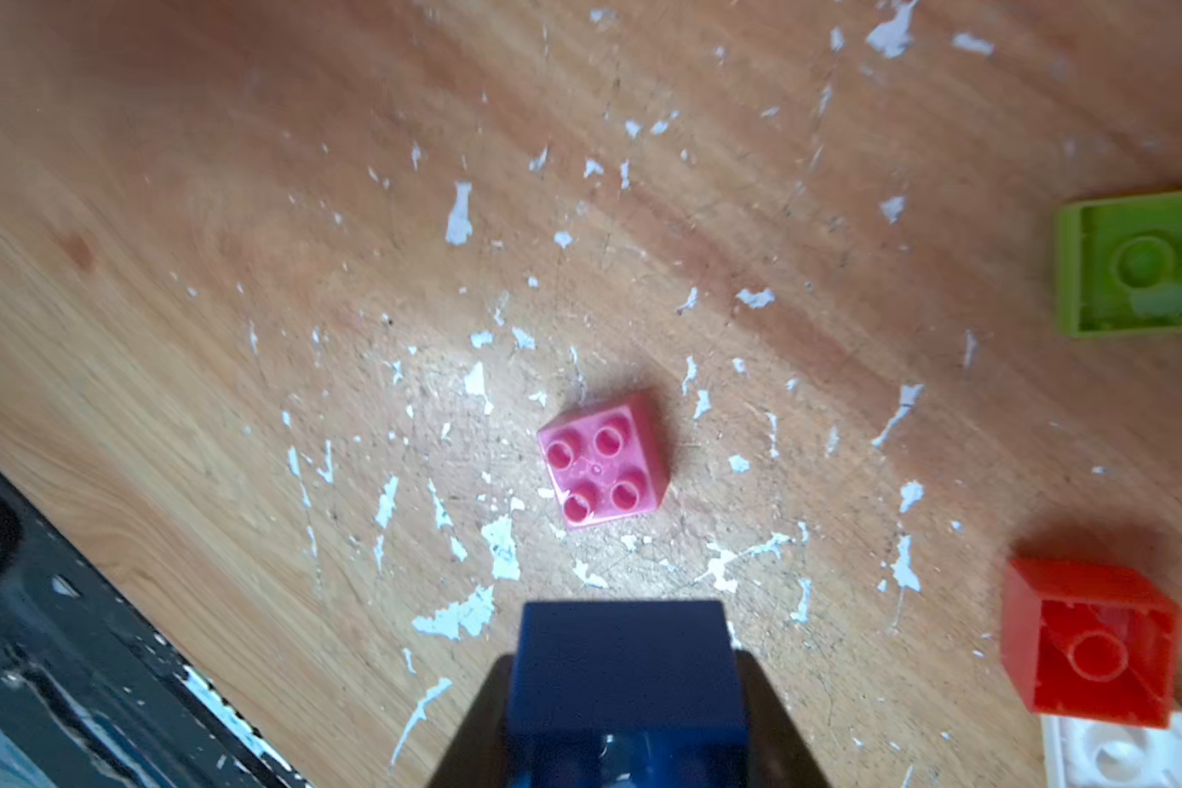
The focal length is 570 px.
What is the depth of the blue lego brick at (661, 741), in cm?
7.2
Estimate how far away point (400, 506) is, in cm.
21.8
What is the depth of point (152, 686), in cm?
26.6
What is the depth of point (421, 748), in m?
0.233
